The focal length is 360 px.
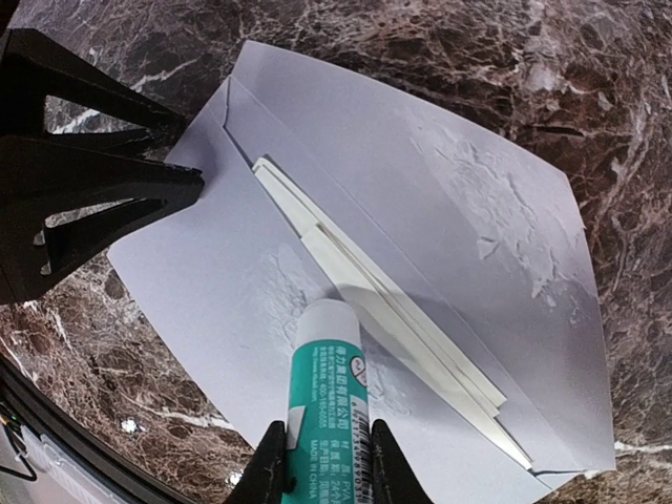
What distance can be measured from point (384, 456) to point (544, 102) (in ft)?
0.38

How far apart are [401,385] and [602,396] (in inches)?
3.15

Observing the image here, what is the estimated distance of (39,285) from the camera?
9.7cm

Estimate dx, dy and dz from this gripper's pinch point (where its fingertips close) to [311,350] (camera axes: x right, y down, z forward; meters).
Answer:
(-0.005, -0.024, 0.007)

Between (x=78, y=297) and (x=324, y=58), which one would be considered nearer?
(x=324, y=58)

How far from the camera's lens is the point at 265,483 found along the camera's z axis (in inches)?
2.48

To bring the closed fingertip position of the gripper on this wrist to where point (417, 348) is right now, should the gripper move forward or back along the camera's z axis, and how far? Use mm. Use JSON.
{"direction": "forward", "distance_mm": 27}

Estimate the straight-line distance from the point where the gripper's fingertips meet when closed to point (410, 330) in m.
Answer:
0.05

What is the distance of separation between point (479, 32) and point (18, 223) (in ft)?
0.49

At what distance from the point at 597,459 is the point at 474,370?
76 millimetres

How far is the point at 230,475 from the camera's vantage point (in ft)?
0.53

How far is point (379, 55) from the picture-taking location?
0.11 metres

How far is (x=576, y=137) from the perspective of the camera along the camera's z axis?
9.5 centimetres

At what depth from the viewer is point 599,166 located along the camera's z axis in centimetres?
9.4

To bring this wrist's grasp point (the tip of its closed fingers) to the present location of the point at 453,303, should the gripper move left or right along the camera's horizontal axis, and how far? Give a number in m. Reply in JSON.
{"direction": "right", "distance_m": 0.042}

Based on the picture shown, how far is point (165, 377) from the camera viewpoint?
0.16m

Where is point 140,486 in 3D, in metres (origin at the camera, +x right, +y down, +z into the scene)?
(-0.131, 0.164, 0.193)

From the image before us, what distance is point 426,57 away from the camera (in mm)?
107

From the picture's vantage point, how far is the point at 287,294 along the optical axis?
13.3cm

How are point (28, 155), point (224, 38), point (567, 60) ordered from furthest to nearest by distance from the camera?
1. point (224, 38)
2. point (567, 60)
3. point (28, 155)

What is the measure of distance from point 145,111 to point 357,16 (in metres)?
0.09

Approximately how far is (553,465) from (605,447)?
0.078 feet

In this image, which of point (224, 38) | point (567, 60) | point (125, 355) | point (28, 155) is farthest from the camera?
point (125, 355)

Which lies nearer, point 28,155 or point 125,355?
point 28,155

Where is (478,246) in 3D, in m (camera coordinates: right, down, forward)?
(0.049, -0.002, 0.110)

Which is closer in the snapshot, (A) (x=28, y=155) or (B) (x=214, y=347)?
(A) (x=28, y=155)

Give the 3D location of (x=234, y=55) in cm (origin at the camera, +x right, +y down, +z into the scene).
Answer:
(-3.7, -8.1, 12.9)
